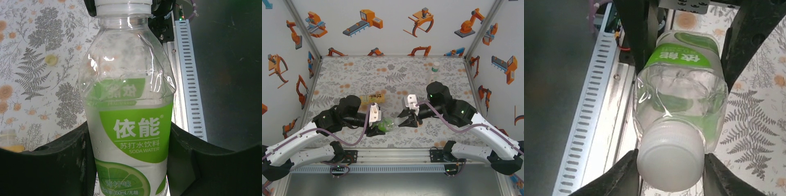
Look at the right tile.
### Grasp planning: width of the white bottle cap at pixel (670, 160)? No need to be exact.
It's about 3cm across.

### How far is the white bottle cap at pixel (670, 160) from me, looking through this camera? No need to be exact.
About 13cm.

